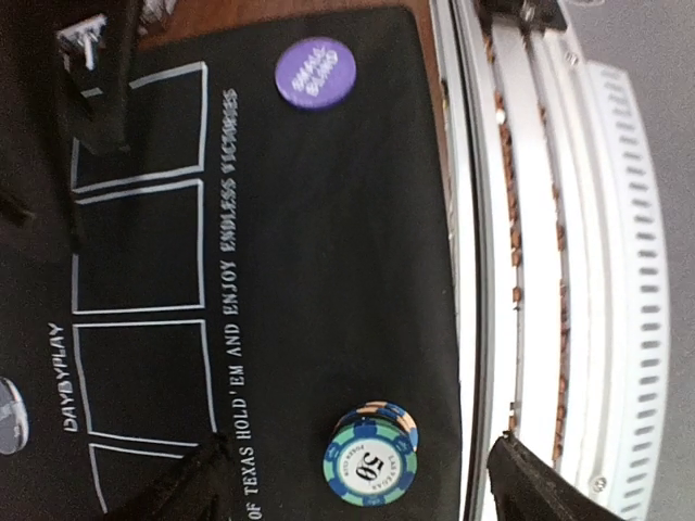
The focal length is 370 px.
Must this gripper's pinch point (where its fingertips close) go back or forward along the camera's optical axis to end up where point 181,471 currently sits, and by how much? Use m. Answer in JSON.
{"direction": "back", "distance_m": 0.024}

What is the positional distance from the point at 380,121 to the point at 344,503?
0.207 metres

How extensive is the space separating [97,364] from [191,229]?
103 mm

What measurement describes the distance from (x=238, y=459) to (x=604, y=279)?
22.9 cm

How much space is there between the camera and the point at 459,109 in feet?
0.648

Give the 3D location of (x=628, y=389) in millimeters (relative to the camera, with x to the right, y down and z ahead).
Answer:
(162, 70, 170)

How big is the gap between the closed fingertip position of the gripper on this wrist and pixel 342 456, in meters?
0.056

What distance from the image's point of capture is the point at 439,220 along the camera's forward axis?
181mm

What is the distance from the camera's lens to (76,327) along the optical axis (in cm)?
17.9

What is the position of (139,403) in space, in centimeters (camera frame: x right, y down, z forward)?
(-12.5, 7.5, 17.5)

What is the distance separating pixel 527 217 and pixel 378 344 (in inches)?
4.24

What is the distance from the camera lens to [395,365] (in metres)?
0.174

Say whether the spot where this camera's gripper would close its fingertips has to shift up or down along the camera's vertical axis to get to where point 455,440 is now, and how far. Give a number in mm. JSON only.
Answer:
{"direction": "down", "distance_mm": 33}

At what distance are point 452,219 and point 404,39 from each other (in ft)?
0.389

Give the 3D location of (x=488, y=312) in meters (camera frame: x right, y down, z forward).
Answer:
(0.068, 0.021, 0.182)

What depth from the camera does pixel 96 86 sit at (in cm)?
18.7

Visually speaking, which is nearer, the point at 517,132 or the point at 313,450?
the point at 313,450

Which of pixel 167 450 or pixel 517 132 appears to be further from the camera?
pixel 517 132

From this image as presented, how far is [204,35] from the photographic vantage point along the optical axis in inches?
7.64

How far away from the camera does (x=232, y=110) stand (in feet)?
0.627

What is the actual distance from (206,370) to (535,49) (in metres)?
0.290

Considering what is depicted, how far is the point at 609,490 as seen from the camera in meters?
0.161

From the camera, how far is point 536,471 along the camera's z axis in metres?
0.068

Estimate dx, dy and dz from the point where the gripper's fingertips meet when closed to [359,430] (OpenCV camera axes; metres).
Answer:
(0.000, 0.014, 0.050)
